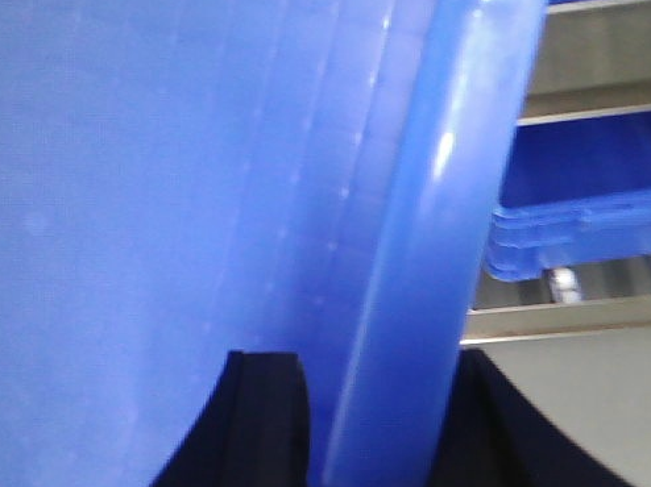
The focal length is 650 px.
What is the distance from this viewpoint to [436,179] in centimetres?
9.4

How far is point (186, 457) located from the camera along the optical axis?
84 mm

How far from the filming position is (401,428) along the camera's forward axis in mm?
91

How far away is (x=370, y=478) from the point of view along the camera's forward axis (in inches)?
3.60

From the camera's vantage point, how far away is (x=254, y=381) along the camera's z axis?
0.100 metres

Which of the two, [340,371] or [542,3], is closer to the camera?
[542,3]

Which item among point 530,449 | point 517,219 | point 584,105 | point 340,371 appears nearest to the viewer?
point 530,449

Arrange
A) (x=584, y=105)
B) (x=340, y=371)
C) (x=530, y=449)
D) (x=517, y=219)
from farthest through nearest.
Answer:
1. (x=517, y=219)
2. (x=584, y=105)
3. (x=340, y=371)
4. (x=530, y=449)

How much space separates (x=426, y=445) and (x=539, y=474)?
0.018 metres

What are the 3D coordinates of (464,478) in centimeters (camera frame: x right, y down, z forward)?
(1.8, 3.0, 8.5)

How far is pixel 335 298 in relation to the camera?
0.154m

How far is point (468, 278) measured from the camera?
0.308 feet

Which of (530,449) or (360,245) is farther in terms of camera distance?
(360,245)

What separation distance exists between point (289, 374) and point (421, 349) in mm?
22

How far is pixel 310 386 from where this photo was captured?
0.152m

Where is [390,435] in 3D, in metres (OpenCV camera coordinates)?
(0.009, 0.026, 0.092)

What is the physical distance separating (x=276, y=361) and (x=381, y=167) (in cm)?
6.2

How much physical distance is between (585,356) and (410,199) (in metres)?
0.995

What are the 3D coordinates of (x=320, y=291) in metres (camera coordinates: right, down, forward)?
(-0.001, 0.011, 0.156)

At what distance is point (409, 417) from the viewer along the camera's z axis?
92 mm
